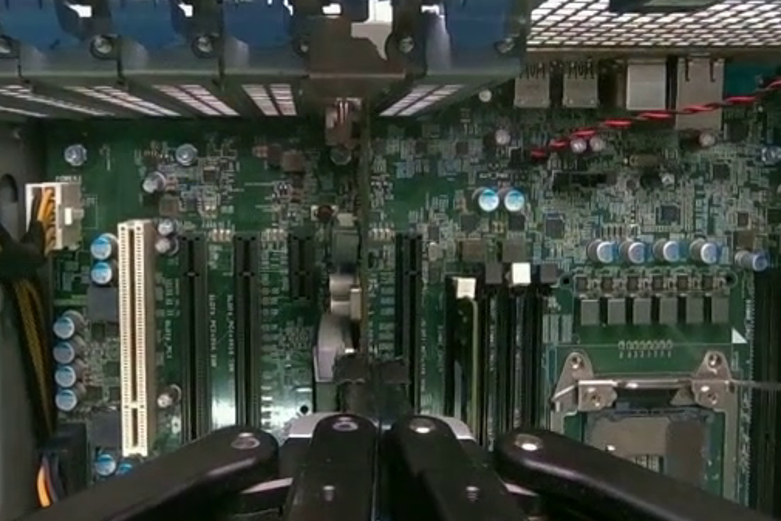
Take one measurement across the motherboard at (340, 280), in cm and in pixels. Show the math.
Real size ≈ 27.9 cm
Edge pixels: (55, 270), (780, 297)
Size in pixels = sqrt((780 - 55)^2 + (297 - 270)^2) = 726 px
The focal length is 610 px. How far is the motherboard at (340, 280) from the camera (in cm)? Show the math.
Distance from the camera = focal length * real size / size in pixels = 610 * 27.9 / 726 = 23.4 cm
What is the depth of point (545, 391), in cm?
23.6
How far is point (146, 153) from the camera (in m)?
0.228
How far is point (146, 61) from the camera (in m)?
0.122
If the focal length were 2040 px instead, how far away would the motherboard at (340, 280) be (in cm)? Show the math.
Distance from the camera = focal length * real size / size in pixels = 2040 * 27.9 / 726 = 78.4 cm
